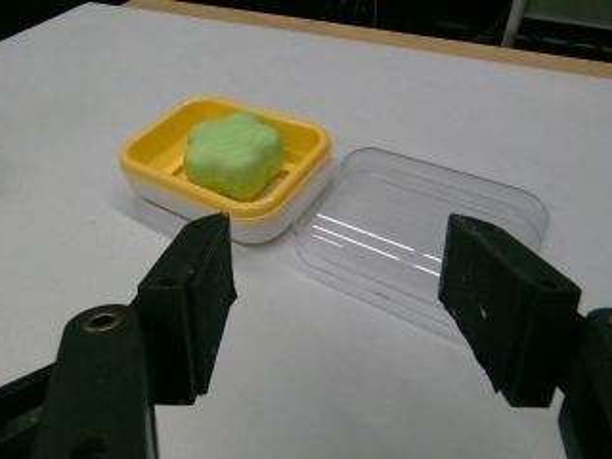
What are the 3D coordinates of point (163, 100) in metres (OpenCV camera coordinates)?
(-0.137, -0.124, 0.398)

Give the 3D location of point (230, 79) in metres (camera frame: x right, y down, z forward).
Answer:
(-0.076, -0.151, 0.416)

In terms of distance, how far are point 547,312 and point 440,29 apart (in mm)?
1913

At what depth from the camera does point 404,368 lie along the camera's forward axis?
0.200m

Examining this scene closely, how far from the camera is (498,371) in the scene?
0.259 ft

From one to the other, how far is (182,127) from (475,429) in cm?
27.3

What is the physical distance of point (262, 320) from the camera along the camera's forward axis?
0.733ft

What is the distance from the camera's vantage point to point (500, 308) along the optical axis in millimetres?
79

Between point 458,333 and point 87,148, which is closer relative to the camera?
point 458,333

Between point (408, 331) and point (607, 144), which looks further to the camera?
point (607, 144)

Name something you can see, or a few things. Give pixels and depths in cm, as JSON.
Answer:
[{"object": "flower-shaped green soap", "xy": [236, 155], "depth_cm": 25.2}]

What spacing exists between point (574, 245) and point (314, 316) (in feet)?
0.515

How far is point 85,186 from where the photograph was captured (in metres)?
0.316

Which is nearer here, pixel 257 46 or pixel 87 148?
pixel 87 148

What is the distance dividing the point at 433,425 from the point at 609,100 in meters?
0.314

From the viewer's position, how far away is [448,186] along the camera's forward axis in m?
0.281

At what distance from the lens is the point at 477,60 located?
0.402 meters

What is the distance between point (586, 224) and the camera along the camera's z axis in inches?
9.90
